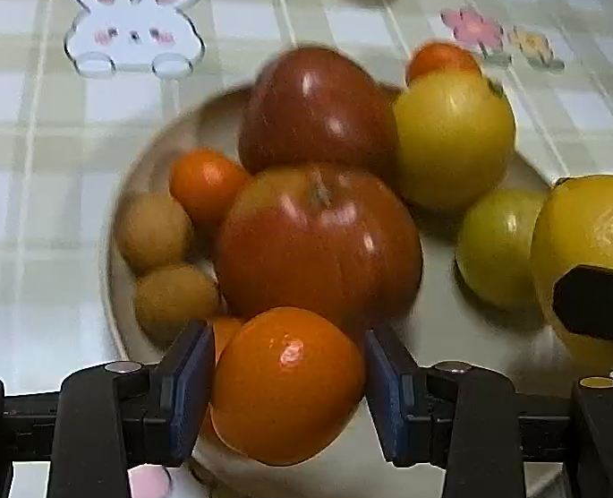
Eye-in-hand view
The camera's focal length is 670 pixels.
distance from the yellow citrus seen at (451, 138) to the small orange mandarin seen at (287, 382) is roughly 13.9 centimeters
The range from the camera to the beige plate seen at (442, 335) is 25.0 centimeters.
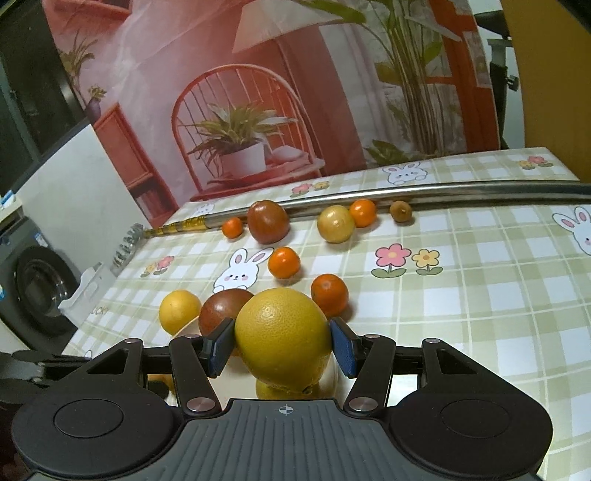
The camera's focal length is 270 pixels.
distance from the large yellow citrus seen at (282, 337) to the spot at (81, 208) is roughly 155.8 centimeters
The range from the camera to the large yellow citrus seen at (282, 337) is 11.4 centimeters.
